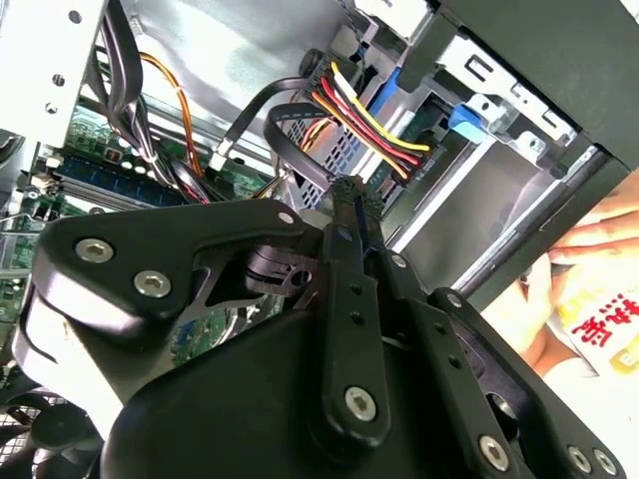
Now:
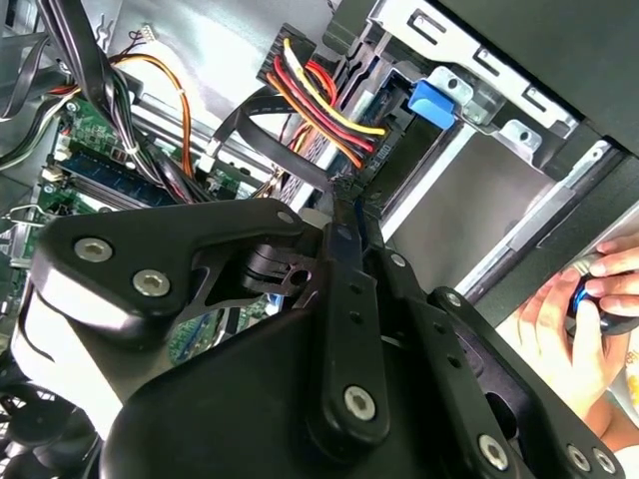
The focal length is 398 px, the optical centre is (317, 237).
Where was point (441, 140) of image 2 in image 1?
[467, 148]
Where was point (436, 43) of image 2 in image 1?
[484, 80]
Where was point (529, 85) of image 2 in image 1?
[548, 109]
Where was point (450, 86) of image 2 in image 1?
[483, 108]
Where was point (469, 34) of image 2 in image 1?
[510, 73]
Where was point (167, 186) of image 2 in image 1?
[181, 187]
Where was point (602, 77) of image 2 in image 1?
[601, 102]
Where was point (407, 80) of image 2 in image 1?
[446, 102]
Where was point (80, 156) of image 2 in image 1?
[71, 160]
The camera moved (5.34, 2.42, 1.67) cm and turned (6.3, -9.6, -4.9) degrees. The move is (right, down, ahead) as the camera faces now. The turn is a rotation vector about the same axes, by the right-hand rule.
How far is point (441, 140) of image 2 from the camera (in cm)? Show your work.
Match in image 1: (467, 148)
Lens distortion: small
With the camera's turn undone = (467, 148) rotated by (-6.3, 9.6, 4.9) degrees = (551, 204)
Shift in x = 551 - 441 = 110 px
Pixels from centre = 551 - 317 = 234 px
Depth = (focal length · move right - pixels from centre · move ahead) / shift = (398 · 5.34 - 234 · 1.67) / 110 = (2125.32 - 390.78) / 110 = 1734.54 / 110 = 15.8 cm
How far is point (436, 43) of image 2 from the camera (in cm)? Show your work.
Match in image 1: (484, 80)
Lens distortion: small
With the camera's turn undone = (484, 80) rotated by (-6.3, 9.6, 4.9) degrees = (573, 135)
Shift in x = 573 - 436 = 137 px
Pixels from centre = 573 - 317 = 256 px
Depth = (focal length · move right - pixels from centre · move ahead) / shift = (398 · 5.34 - 256 · 1.67) / 137 = (2125.32 - 427.52) / 137 = 1697.8 / 137 = 12.4 cm
